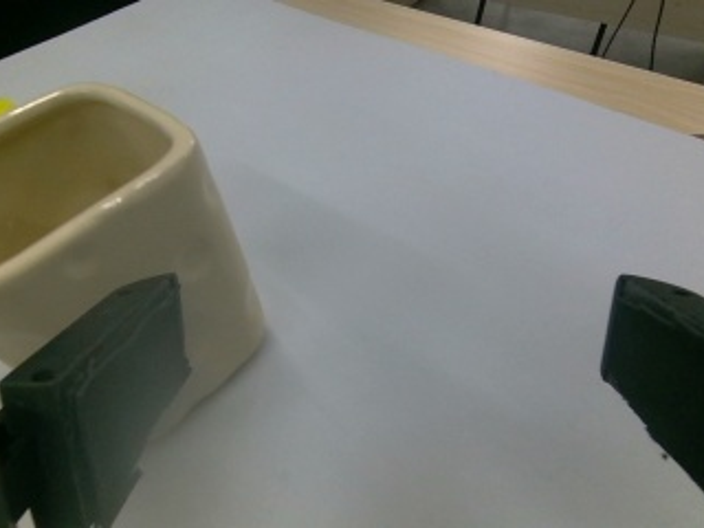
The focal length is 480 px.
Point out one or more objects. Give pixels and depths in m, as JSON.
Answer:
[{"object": "cup", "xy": [60, 229], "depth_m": 0.120}]

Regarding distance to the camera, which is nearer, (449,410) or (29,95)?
(449,410)

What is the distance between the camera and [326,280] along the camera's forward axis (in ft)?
0.788

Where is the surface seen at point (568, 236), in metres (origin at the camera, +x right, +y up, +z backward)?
(0.111, 0.014, -0.246)

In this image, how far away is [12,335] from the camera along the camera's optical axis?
0.125 m

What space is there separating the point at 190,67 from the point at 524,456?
383 millimetres

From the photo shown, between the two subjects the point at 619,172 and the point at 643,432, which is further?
the point at 619,172

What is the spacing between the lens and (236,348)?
7.72 inches

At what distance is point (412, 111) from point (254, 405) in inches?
8.94

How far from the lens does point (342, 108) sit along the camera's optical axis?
1.117 feet

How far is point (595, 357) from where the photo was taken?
0.660 ft

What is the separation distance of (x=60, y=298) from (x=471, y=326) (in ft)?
0.527

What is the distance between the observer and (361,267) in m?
0.244

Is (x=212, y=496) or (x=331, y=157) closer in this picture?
(x=212, y=496)

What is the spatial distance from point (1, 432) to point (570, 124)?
1.074 feet

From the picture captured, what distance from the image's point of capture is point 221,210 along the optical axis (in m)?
0.160

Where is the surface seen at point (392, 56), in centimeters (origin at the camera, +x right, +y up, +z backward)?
(3.3, 16.7, -38.4)

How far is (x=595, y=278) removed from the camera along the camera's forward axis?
22.7cm
